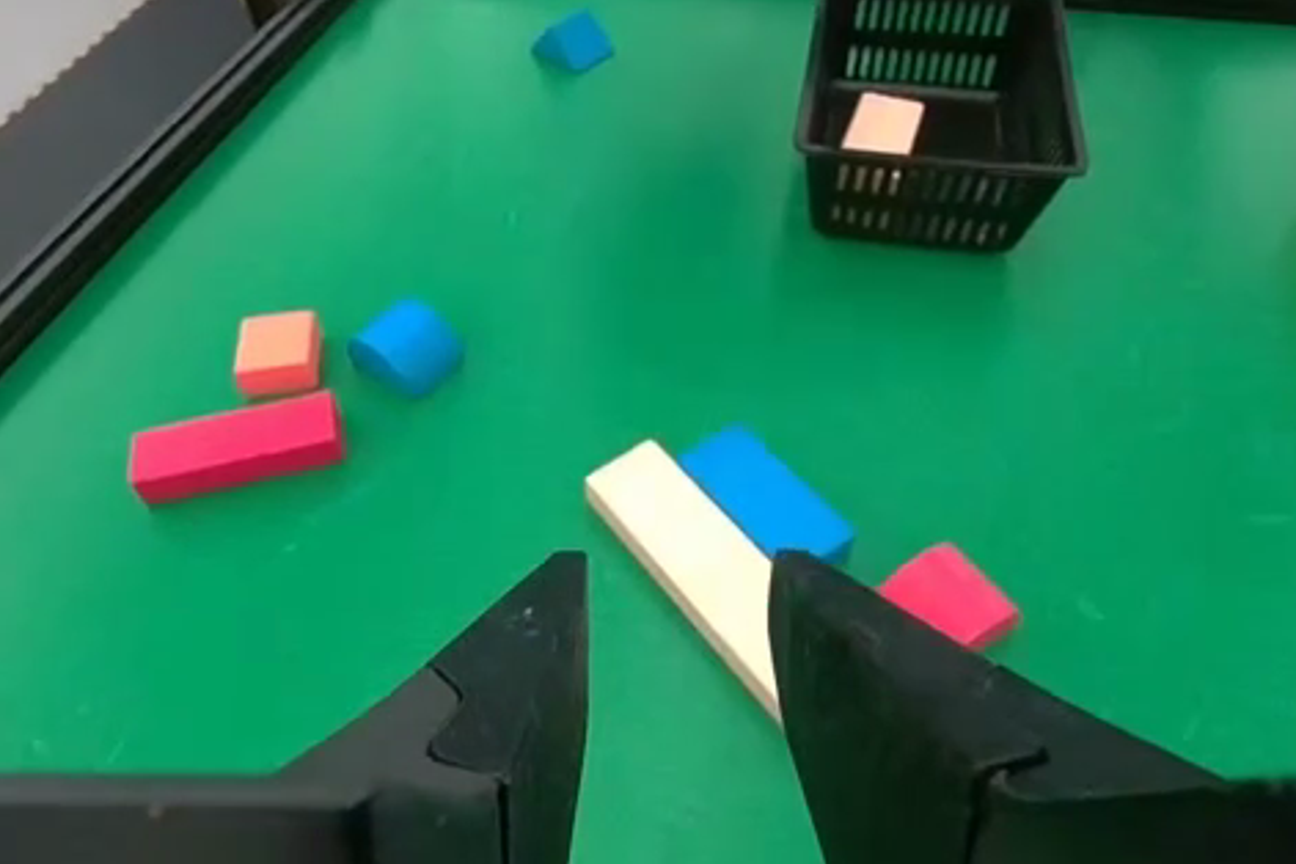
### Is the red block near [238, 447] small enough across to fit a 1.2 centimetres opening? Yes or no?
no

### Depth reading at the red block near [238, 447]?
32.8 centimetres

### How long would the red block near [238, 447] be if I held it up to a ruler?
7.8 centimetres

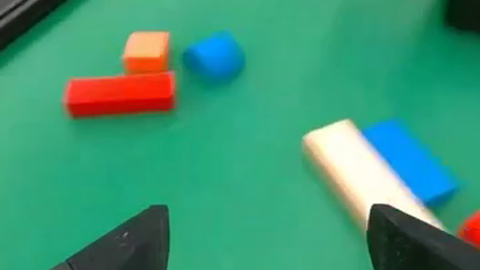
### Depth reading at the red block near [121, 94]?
30.4 centimetres

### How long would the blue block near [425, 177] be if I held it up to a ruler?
6.1 centimetres

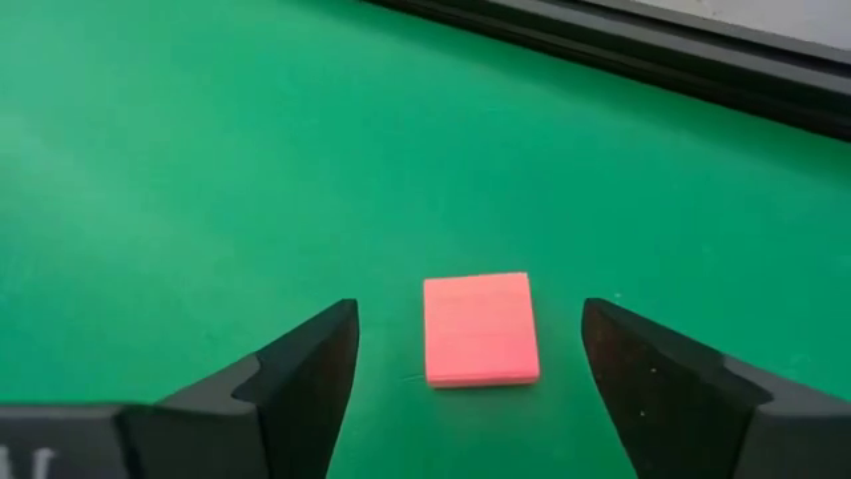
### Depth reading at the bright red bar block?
12.8 centimetres

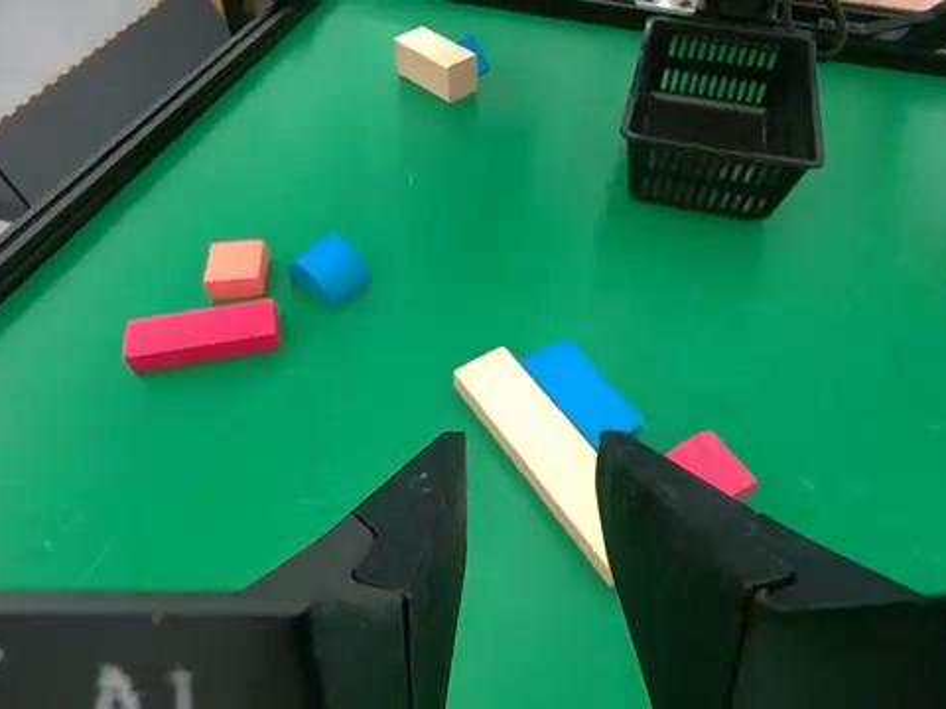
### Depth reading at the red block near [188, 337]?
32.2 centimetres

